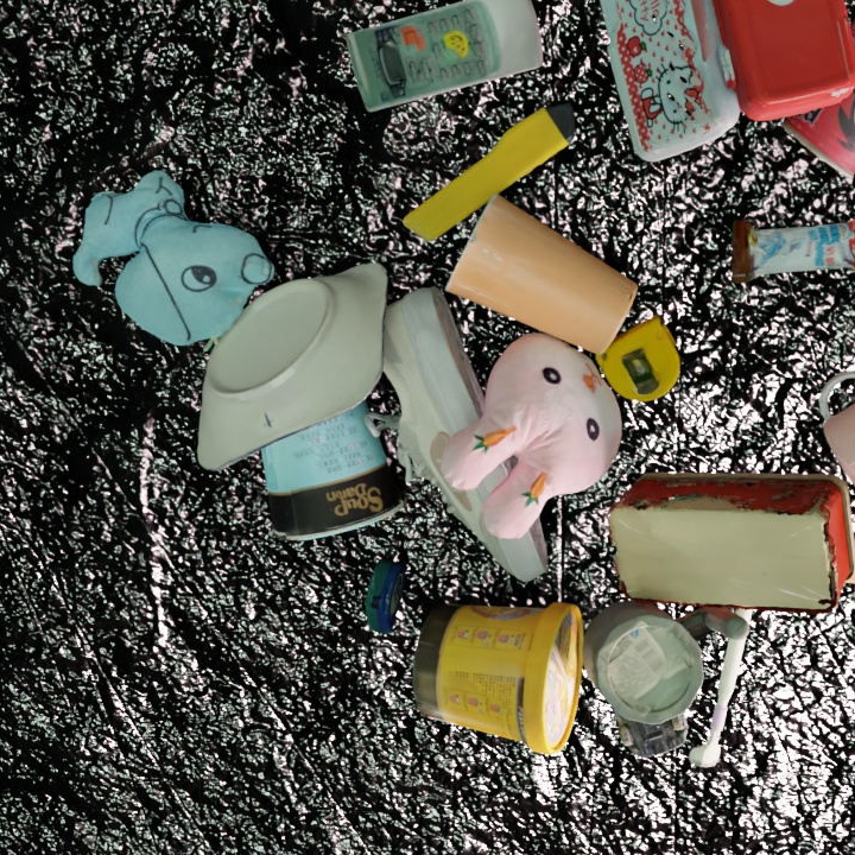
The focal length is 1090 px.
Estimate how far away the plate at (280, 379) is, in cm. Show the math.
Edge pixels: (380, 265), (202, 466)
True span across the line of sight ≈ 19.5 cm
Span in the image = √((380 - 202)² + (466 - 265)²) = 268 px
Distance from the camera = focal length × true span / span in the image = 1090 × 19.5 / 268 = 79.3 cm
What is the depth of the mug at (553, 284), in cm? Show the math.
Edge pixels: (469, 240), (626, 318)
True span across the line of sight ≈ 12.6 cm
Span in the image = √((626 - 469)² + (318 - 240)²) = 175 px
Distance from the camera = focal length × true span / span in the image = 1090 × 12.6 / 175 = 78.5 cm
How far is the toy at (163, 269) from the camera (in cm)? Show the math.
Edge pixels: (91, 200), (239, 315)
True span across the line of sight ≈ 14.2 cm
Span in the image = √((239 - 91)² + (315 - 200)²) = 187 px
Distance from the camera = focal length × true span / span in the image = 1090 × 14.2 / 187 = 82.8 cm
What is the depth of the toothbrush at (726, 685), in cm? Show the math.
Edge pixels: (723, 607), (713, 766)
True span across the line of sight ≈ 13.1 cm
Span in the image = √((723 - 713)² + (766 - 607)²) = 159 px
Distance from the camera = focal length × true span / span in the image = 1090 × 13.1 / 159 = 89.8 cm
